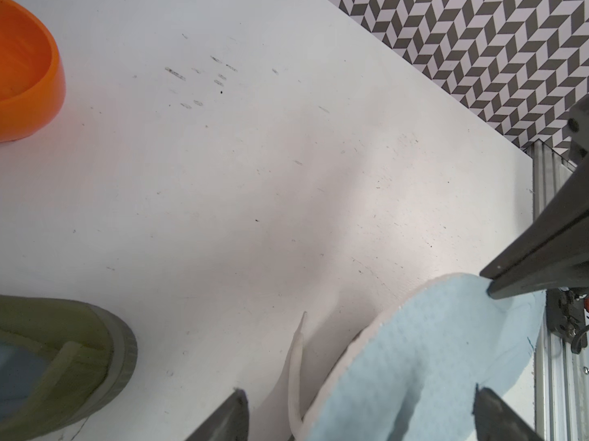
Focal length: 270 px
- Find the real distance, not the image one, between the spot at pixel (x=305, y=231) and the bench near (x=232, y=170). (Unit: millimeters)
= 97
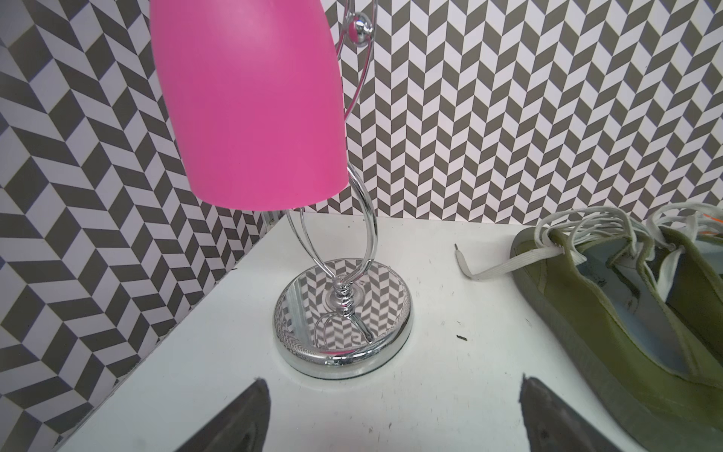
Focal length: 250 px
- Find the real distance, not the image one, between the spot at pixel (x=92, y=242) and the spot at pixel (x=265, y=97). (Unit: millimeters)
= 291
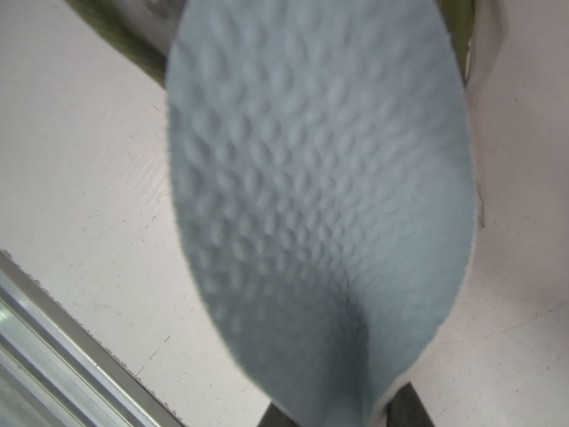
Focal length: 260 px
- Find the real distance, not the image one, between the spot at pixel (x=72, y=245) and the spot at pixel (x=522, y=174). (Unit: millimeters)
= 301
